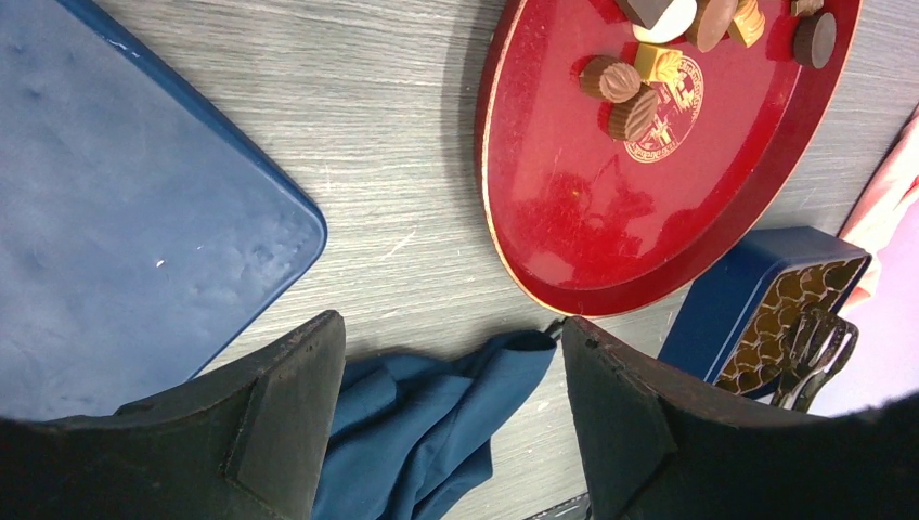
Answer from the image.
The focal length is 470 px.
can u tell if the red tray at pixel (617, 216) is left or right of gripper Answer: right
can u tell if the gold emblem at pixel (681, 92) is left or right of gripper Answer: right
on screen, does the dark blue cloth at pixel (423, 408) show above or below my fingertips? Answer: below
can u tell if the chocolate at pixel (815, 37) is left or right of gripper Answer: right
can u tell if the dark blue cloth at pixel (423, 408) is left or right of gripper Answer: left
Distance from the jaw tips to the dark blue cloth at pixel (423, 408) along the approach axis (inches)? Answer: around 1.6 in
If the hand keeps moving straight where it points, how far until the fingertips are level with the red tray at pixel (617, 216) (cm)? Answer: around 16.5 cm
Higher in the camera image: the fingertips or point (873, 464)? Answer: the fingertips
